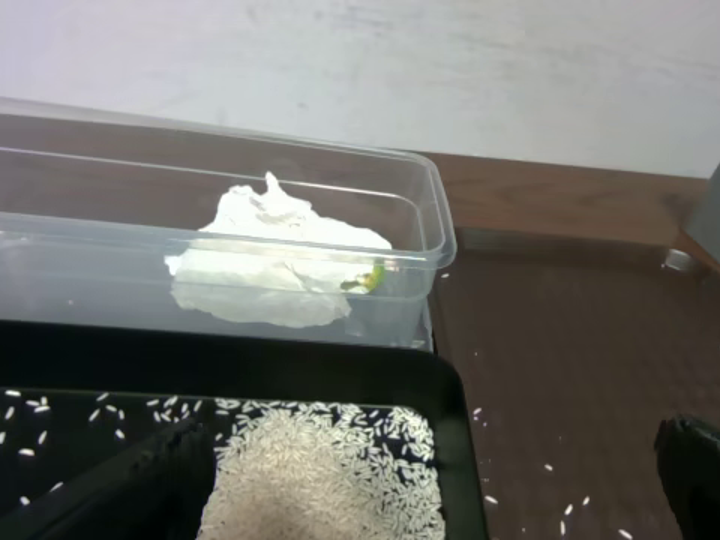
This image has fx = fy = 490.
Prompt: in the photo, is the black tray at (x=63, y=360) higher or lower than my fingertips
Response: higher

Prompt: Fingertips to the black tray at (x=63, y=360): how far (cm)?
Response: 24.6 centimetres

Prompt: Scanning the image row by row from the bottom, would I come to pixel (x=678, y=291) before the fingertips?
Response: no

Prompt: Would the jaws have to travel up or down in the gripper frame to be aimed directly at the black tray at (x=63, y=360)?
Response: down

